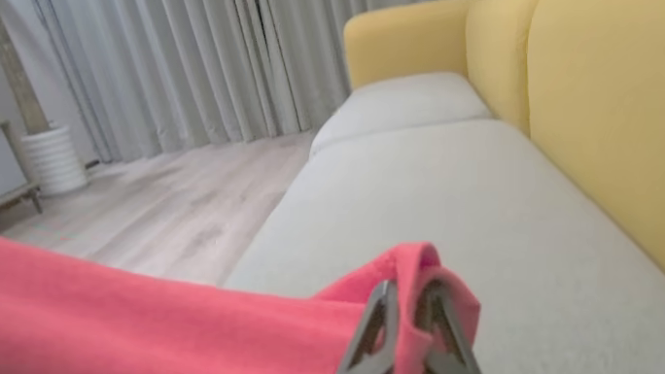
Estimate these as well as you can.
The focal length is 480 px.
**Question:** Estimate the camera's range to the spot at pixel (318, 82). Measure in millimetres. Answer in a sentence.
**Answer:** Relative to the camera, the spot at pixel (318, 82) sits at a depth of 3392 mm.

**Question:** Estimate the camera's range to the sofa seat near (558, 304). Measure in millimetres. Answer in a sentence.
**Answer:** Relative to the camera, the sofa seat near (558, 304) sits at a depth of 422 mm.

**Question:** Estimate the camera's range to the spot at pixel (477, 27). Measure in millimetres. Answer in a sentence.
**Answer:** Relative to the camera, the spot at pixel (477, 27) sits at a depth of 1908 mm.

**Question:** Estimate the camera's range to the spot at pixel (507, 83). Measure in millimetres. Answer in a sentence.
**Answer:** Relative to the camera, the spot at pixel (507, 83) sits at a depth of 1347 mm.

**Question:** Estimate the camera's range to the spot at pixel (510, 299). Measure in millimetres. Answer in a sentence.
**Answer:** Relative to the camera, the spot at pixel (510, 299) sits at a depth of 443 mm.

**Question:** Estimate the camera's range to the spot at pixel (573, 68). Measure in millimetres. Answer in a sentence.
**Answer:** Relative to the camera, the spot at pixel (573, 68) sits at a depth of 852 mm.

